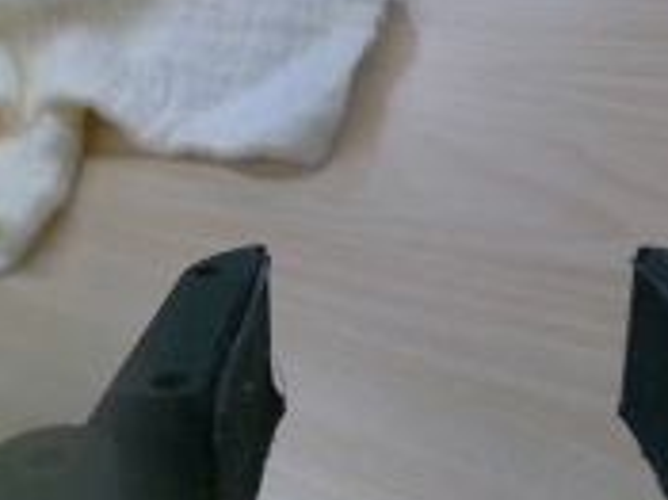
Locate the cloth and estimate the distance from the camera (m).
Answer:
(85, 70), 0.291 m

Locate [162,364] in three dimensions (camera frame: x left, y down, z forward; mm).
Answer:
(16, 11, 79)

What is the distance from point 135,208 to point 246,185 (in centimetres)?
3.4

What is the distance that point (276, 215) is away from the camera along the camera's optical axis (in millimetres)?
229

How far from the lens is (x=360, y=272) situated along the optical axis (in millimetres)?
206

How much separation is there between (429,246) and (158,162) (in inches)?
3.93

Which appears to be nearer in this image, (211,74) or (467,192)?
(467,192)

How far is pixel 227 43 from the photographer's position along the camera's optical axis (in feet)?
0.948

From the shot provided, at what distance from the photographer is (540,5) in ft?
0.886

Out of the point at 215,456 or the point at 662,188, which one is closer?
the point at 215,456

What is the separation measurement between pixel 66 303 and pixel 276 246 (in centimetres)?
5.9

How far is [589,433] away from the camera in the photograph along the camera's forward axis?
0.159 m

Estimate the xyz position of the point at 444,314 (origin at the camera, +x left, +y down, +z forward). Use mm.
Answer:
(-26, 15, 190)

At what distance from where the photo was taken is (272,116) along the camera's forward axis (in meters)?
0.257

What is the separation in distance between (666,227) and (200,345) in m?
0.142

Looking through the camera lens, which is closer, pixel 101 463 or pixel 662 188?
pixel 101 463

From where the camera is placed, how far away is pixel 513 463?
0.159 meters

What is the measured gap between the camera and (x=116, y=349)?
20.9cm
